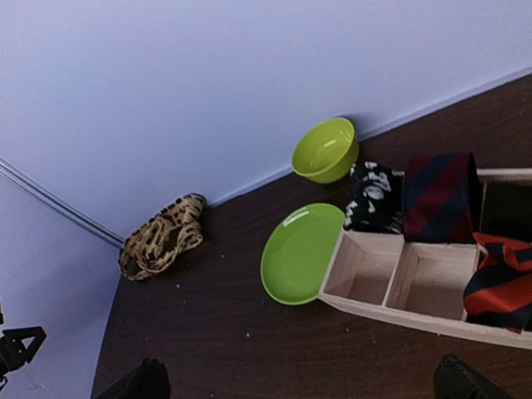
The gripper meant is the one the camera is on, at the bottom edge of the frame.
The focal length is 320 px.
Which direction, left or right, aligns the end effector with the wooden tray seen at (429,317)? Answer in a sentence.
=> It's right for the wooden tray.
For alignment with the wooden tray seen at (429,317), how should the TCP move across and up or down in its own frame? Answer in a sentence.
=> The gripper should go 11.3 centimeters right and 9.3 centimeters down.
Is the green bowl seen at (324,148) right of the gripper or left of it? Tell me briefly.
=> Right, as far as I can tell.
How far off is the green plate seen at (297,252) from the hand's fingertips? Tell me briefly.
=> About 35.3 centimeters from the green plate.
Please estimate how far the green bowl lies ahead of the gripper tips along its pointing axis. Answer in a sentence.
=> The green bowl is 44.0 centimeters ahead.
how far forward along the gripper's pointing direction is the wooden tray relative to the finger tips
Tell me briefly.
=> Roughly 12.3 centimeters ahead of the tips.
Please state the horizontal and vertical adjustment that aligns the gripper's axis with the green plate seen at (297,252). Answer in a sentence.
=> To line the gripper up with the green plate seen at (297,252) in its own frame, it should move 0.2 centimeters right and 14.5 centimeters down.
